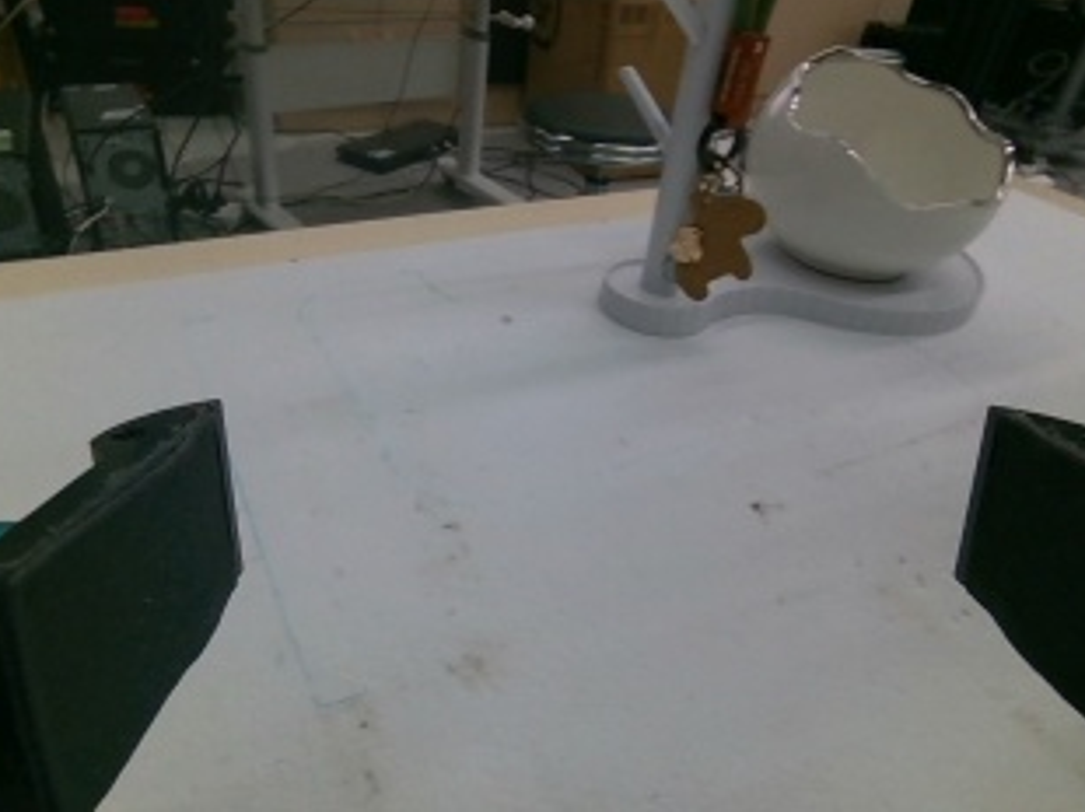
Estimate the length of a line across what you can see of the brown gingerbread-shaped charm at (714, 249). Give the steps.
Actual size ≈ 5.3 cm
Edge pixels: (702, 297), (730, 192)
Size in pixels = √((730 - 702)² + (297 - 192)²) = 109 px
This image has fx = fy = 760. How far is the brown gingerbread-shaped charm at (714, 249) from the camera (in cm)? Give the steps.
Depth = focal length × actual size / size in pixels = 760 × 5.3 / 109 = 37.0 cm
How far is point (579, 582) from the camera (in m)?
0.249
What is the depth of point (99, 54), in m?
2.292
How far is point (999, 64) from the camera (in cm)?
133.8
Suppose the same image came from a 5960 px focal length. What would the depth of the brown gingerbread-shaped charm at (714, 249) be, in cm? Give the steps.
Depth = focal length × actual size / size in pixels = 5960 × 5.3 / 109 = 289.8 cm
